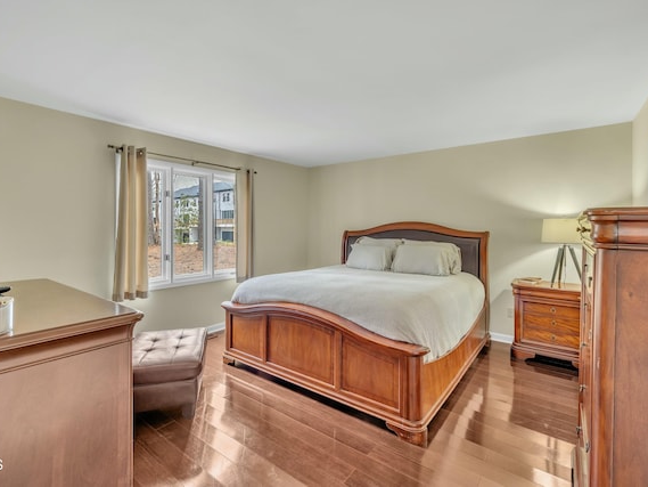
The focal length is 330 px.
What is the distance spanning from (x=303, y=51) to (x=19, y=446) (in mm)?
2099

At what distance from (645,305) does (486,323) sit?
319 centimetres

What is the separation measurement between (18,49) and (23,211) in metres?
1.36

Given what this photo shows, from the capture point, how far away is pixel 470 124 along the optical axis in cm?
319

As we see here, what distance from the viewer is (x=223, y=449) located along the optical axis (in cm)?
191

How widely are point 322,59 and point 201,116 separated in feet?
4.98

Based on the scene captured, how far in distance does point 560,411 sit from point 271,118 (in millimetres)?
3284

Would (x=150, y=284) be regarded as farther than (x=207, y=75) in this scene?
Yes

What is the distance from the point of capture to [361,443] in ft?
6.48

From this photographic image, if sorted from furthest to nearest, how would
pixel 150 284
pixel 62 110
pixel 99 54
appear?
pixel 150 284, pixel 62 110, pixel 99 54

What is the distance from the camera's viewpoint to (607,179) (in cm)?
311

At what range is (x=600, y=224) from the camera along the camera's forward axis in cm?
85

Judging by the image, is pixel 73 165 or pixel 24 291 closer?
pixel 24 291

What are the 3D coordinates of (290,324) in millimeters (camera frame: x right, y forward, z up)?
(-267, 2687, -660)

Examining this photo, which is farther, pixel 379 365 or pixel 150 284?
pixel 150 284

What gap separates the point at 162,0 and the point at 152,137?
2251 mm

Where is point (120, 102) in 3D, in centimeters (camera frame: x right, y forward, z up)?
(-167, 273, 116)

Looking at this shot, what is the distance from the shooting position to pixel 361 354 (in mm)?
2251

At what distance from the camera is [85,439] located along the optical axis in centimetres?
100

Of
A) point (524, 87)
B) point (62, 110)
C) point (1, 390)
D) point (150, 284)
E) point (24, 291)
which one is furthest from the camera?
point (150, 284)

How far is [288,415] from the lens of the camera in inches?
89.1

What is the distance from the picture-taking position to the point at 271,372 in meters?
2.78

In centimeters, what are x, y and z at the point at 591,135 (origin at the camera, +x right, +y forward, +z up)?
(263, 318, 106)
